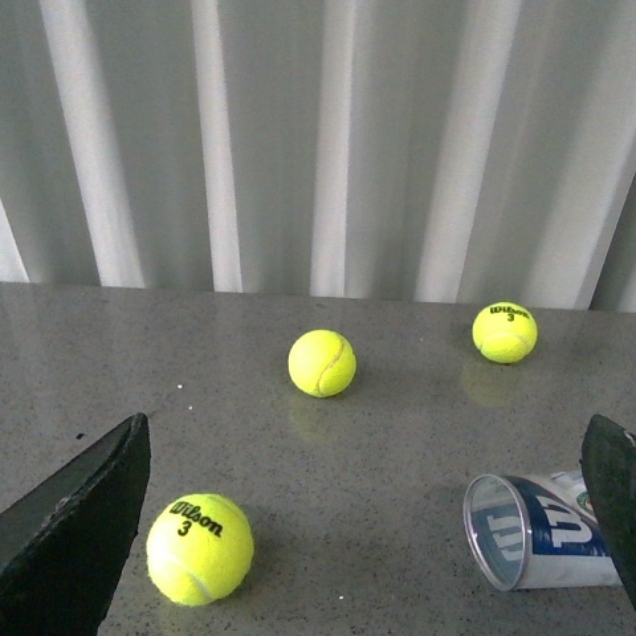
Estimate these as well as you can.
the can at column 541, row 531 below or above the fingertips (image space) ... below
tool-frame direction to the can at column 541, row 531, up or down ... down
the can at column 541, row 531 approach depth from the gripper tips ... 135 millimetres
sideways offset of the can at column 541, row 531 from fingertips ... 129 millimetres to the right
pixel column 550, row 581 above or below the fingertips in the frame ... below
